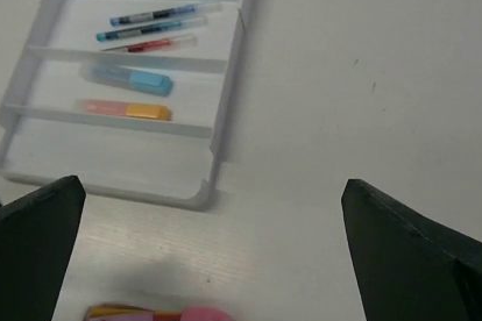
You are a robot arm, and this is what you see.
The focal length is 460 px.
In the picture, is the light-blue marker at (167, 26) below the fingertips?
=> no
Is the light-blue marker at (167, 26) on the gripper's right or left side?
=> left
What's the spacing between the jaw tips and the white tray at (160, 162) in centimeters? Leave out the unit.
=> 36.1
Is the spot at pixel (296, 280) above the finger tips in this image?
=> no
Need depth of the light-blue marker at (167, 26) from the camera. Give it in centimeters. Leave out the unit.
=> 56.8
